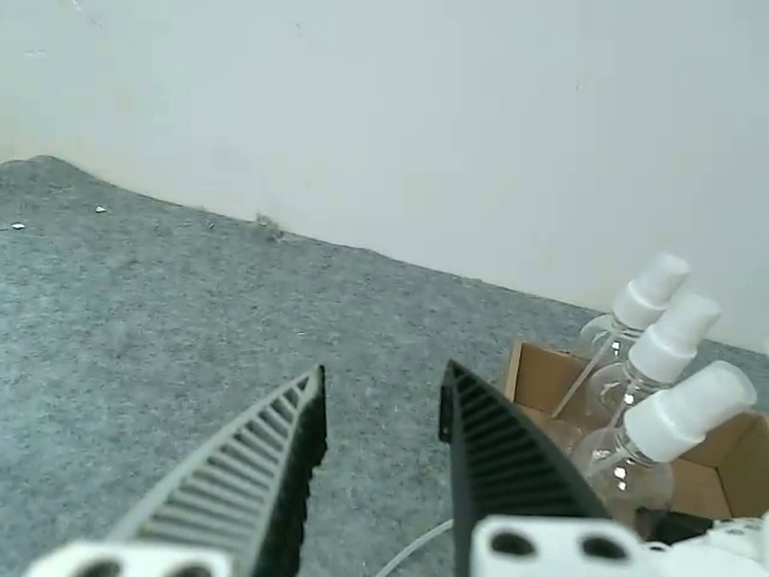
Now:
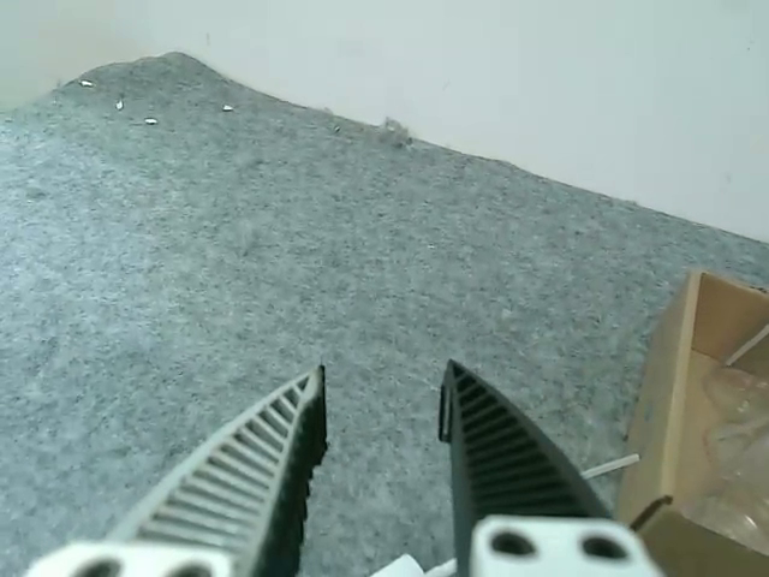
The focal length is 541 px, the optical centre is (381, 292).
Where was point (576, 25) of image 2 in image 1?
[415, 136]
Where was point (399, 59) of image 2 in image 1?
[268, 160]
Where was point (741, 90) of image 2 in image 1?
[550, 187]
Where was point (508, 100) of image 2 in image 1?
[368, 195]
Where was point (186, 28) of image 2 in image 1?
[57, 130]
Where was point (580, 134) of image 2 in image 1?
[431, 223]
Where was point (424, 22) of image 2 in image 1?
[288, 130]
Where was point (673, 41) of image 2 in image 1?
[493, 149]
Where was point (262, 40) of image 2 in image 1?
[135, 142]
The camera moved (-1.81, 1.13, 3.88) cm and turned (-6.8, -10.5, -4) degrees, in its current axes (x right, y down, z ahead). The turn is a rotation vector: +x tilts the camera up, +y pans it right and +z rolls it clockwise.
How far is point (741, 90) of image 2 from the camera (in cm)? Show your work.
In image 1: (550, 187)
Lens distortion: small
Corrected for the turn = (550, 187) rotated by (6.8, 10.5, 4) degrees = (685, 124)
Shift in x = 685 − 741 = -56 px
Pixels from centre = 685 − 381 = 304 px
Depth = (focal length × move right − pixels from centre × move ahead) ÷ shift = (541 × (-1.81) − 304 × 3.88) ÷ (-56) = (-979.21 − 1179.52) ÷ (-56) = -2158.73 ÷ (-56) = 38.5 cm
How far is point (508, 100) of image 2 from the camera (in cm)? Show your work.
In image 1: (368, 195)
Lens distortion: small
Corrected for the turn = (368, 195) rotated by (6.8, 10.5, 4) degrees = (478, 128)
Shift in x = 478 − 508 = -30 px
Pixels from centre = 478 − 381 = 97 px
Depth = (focal length × move right − pixels from centre × move ahead) ÷ shift = (541 × (-1.81) − 97 × 3.88) ÷ (-30) = (-979.21 − 376.36) ÷ (-30) = -1355.57 ÷ (-30) = 45.2 cm
